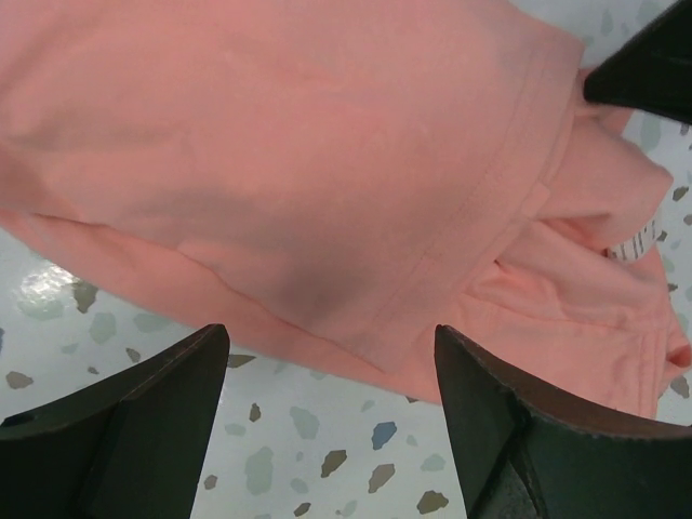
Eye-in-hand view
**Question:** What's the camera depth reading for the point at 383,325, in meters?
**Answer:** Roughly 0.216 m

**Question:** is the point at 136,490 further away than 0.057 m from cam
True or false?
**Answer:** True

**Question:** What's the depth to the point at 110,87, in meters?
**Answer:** Roughly 0.165 m

